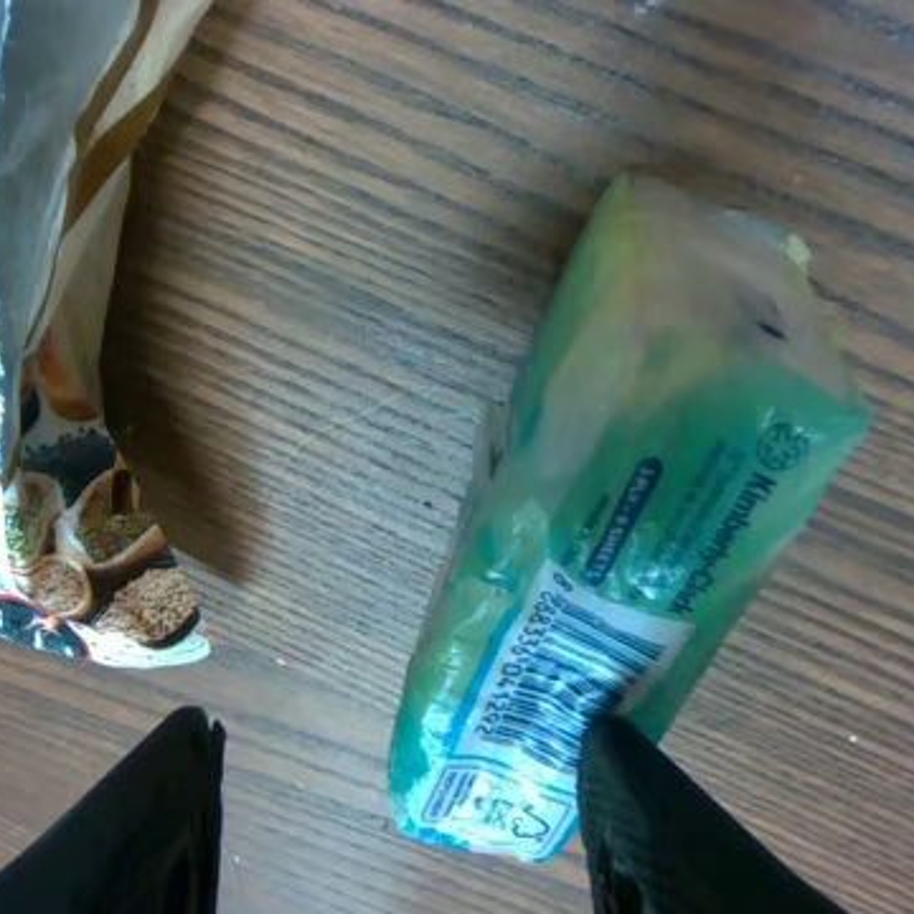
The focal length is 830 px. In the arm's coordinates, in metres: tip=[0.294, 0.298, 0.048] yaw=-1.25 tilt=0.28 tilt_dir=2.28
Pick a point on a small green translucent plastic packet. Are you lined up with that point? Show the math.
Small green translucent plastic packet: pixel (676, 432)
Going straight down, the gripper lands at: (432, 727)
Offset right in the picture ≈ 0.021 m
Offset up in the picture ≈ 0.042 m
Picture right, in the arm's axes = (cos(yaw), sin(yaw)) = (cos(-1.25), sin(-1.25)) = (0.315, -0.949)
Picture up, in the arm's axes = (-sin(yaw), cos(yaw)) = (0.949, 0.315)
Move = offset right × picture right + offset up × picture up = 0.021 × (0.315, -0.949) + 0.042 × (0.949, 0.315) = (0.046, -0.007) m
Target = tip + move = (0.294, 0.298) + (0.046, -0.007) = (0.340, 0.291) m
Length of the move = √(0.046² + (-0.007)²) = 0.047 m
Lined up (within 0.02 m)? 0.047 ≥ 0.02, so no
